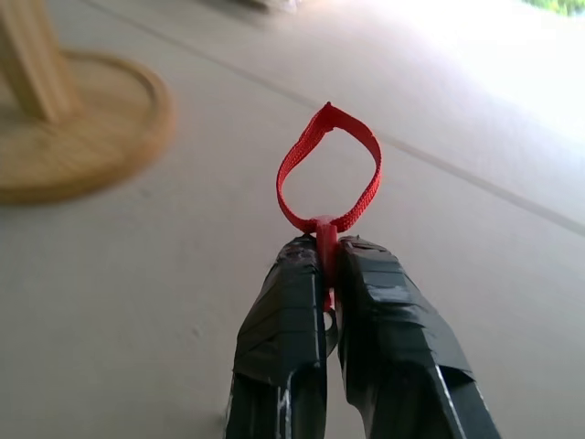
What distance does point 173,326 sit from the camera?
0.457 feet

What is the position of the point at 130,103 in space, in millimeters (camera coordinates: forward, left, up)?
(226, 99, 73)

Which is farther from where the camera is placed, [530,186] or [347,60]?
[347,60]

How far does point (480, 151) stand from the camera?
247 millimetres

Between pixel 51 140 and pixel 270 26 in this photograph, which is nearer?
pixel 51 140

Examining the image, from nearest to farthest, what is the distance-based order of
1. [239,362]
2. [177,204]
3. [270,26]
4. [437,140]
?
1. [239,362]
2. [177,204]
3. [437,140]
4. [270,26]

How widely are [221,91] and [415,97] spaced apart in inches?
5.89

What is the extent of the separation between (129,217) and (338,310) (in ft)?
0.419

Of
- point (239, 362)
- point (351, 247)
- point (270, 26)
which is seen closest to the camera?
point (239, 362)

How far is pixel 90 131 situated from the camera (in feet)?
0.658

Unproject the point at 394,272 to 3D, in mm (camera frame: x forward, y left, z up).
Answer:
(73, -22, -11)

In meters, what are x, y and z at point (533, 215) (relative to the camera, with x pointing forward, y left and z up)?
(0.213, -0.147, 0.002)

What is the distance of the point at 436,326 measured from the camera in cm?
6.2

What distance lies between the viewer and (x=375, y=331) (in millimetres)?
61

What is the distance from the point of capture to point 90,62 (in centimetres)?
24.4

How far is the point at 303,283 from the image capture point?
71 mm

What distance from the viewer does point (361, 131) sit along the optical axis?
10.2 centimetres

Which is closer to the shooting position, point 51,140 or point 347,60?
point 51,140

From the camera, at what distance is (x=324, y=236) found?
92 mm

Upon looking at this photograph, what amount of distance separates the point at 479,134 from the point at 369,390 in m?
0.250

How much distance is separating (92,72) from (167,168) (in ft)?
0.333

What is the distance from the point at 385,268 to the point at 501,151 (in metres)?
0.225

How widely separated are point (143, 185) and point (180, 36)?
183 millimetres
